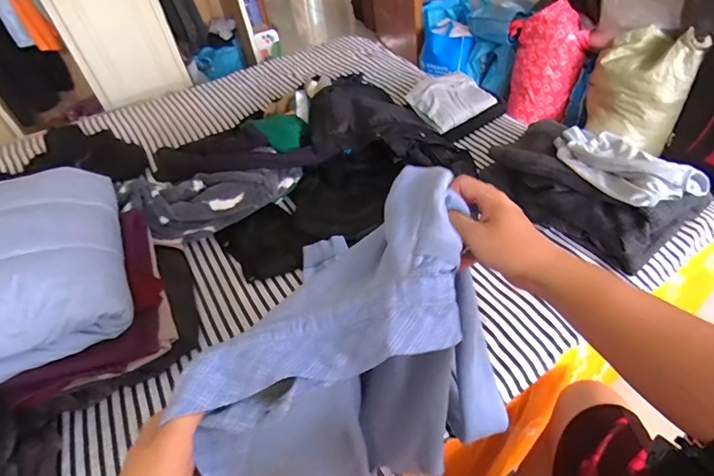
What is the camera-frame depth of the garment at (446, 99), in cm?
119.8
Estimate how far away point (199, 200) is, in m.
0.879
